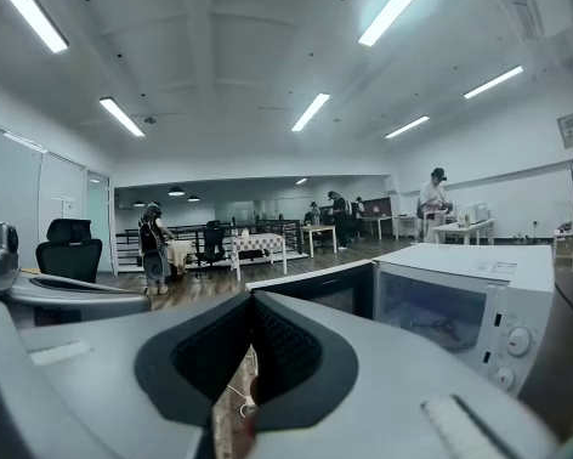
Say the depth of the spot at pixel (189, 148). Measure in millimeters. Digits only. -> 3734
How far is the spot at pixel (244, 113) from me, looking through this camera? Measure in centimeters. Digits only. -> 357
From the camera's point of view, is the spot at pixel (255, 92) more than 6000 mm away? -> no
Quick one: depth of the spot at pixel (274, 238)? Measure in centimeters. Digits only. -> 342
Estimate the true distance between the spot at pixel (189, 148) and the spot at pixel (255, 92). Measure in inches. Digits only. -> 81
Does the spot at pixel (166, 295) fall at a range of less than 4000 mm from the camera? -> yes
